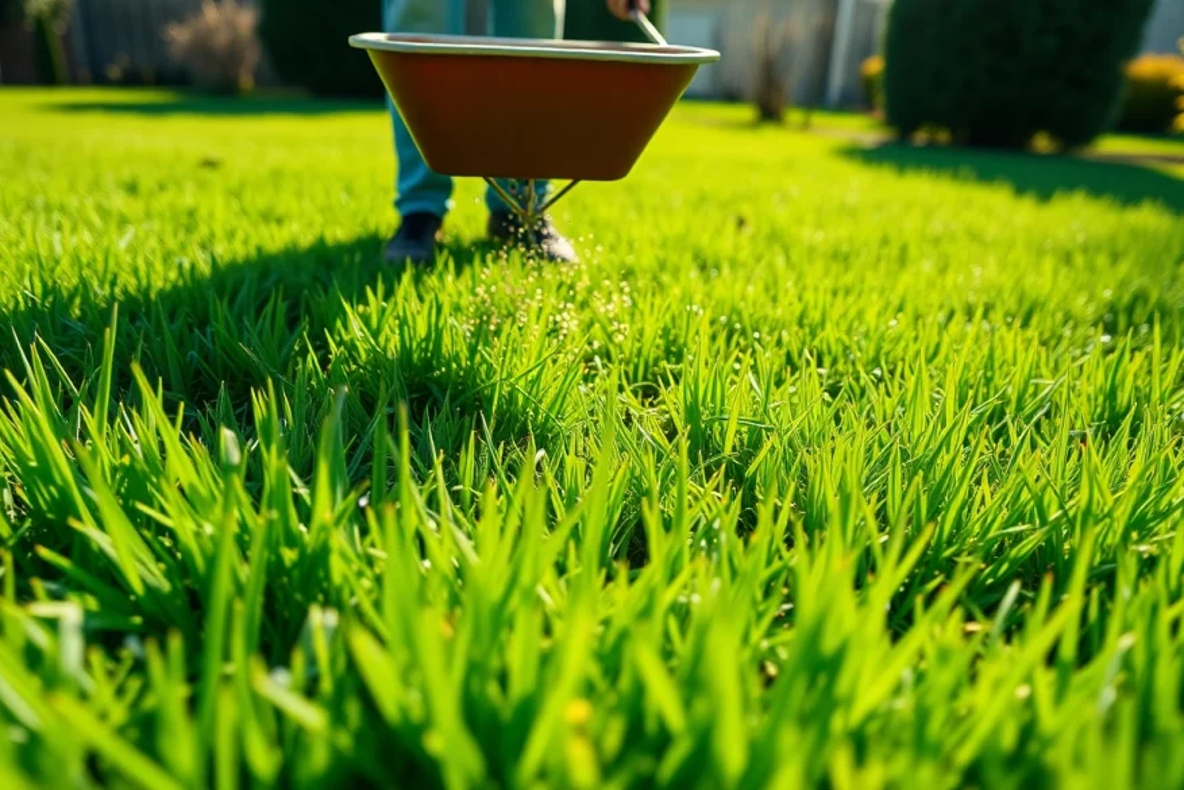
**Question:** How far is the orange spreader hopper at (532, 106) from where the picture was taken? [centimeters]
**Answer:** about 138.5cm

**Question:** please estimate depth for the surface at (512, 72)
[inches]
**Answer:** about 53.0in

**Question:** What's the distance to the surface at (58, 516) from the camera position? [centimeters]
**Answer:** about 90.1cm

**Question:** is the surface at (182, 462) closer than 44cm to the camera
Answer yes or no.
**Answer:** no

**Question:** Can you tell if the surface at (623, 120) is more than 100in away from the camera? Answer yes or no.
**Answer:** no

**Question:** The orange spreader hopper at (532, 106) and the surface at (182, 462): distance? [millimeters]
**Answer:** about 731mm

